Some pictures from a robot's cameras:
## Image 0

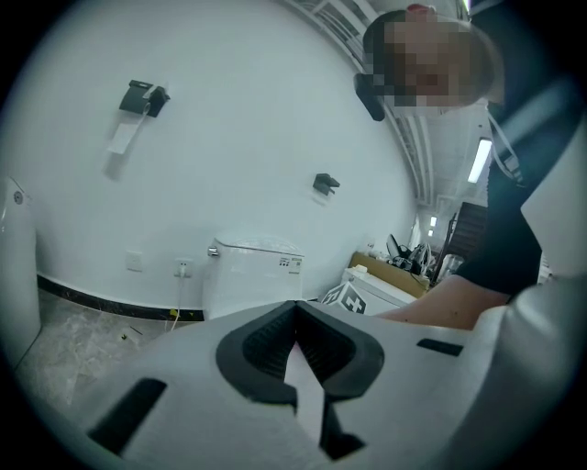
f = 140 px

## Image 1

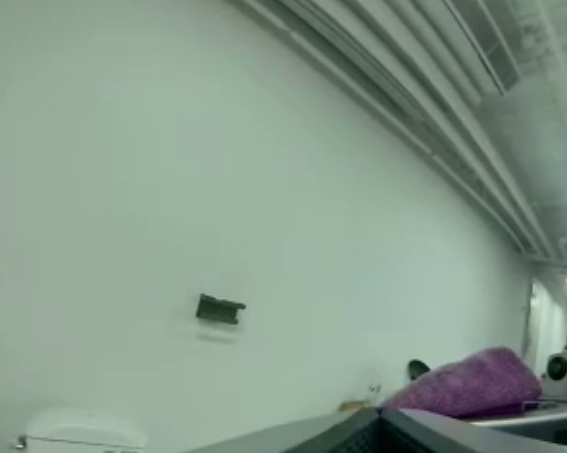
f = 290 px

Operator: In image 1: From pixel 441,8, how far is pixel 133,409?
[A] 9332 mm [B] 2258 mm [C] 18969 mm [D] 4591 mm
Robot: [B]
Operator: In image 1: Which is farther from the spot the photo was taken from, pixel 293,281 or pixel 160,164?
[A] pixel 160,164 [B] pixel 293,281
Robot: [B]
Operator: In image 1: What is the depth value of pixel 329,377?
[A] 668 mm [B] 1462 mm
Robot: [B]
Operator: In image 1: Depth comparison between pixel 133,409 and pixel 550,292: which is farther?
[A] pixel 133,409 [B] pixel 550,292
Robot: [B]
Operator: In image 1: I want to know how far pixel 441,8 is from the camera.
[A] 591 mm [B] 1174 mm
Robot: [B]
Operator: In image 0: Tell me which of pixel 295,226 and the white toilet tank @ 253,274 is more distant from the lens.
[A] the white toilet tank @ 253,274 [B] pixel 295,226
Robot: [B]
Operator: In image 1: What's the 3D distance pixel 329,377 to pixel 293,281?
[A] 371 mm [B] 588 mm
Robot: [B]
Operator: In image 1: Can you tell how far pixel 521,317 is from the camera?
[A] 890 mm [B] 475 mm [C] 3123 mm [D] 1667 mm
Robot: [C]
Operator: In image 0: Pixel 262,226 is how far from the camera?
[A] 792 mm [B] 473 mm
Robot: [A]
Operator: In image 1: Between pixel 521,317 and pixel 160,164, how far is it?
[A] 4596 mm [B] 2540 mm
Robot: [A]
